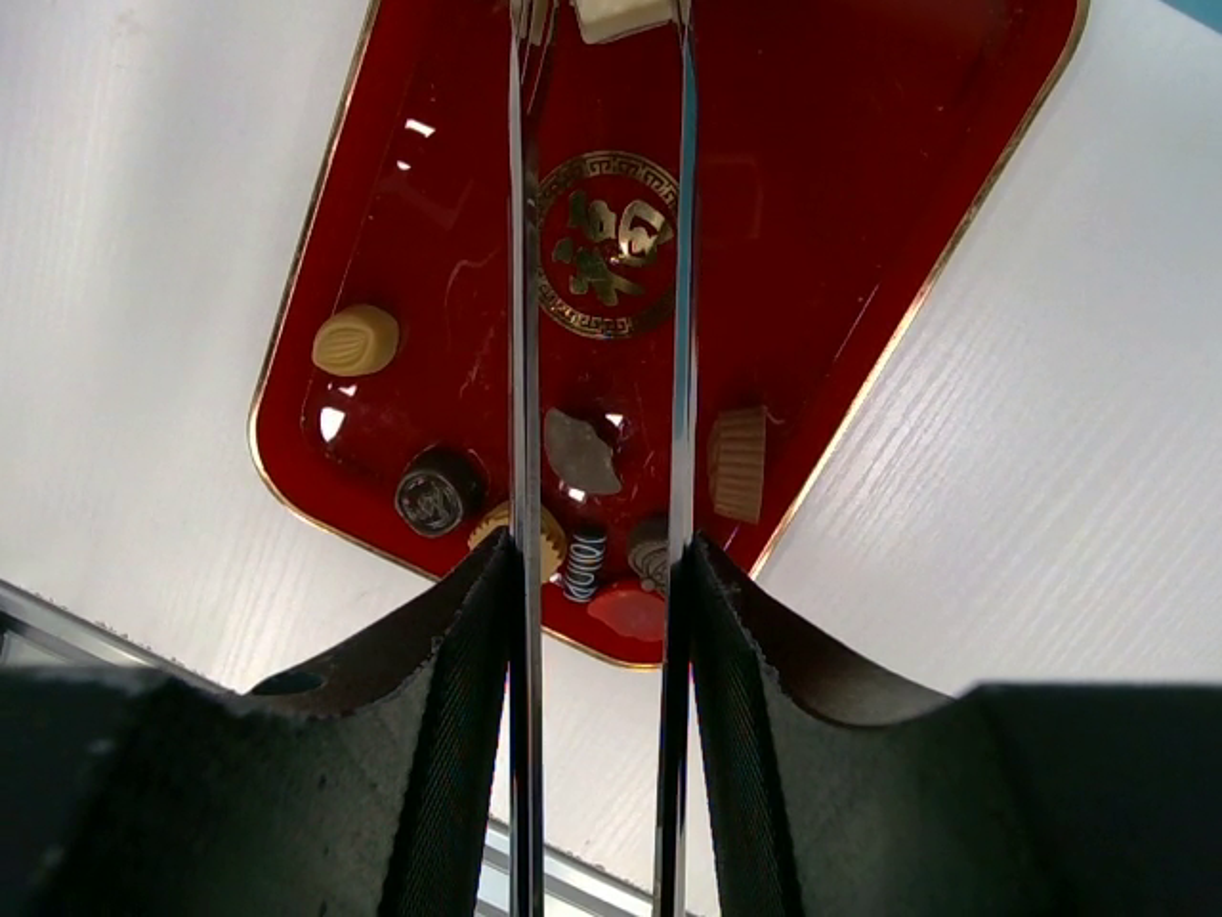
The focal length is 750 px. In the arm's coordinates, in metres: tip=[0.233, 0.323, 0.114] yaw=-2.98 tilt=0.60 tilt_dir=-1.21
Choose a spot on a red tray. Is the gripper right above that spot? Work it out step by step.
Red tray: pixel (863, 119)
Spot straight below the gripper: (646, 428)
Error right in the image ≈ 0.060 m
Error up in the image ≈ 0.093 m
Image right, in the arm's axes = (cos(yaw), sin(yaw)) = (cos(-2.98), sin(-2.98)) = (-0.987, -0.161)
Image up, in the arm's axes = (-sin(yaw), cos(yaw)) = (0.161, -0.987)
Move = error right × image right + error up × image up = 0.060 × (-0.987, -0.161) + 0.093 × (0.161, -0.987) = (-0.044, -0.101) m
Goal = tip + move = (0.233, 0.323) + (-0.044, -0.101) = (0.189, 0.222) m
Length of the move = √((-0.044)² + (-0.101)²) = 0.110 m
Lined up (within 0.02 m)? 0.110 ≥ 0.02, so no
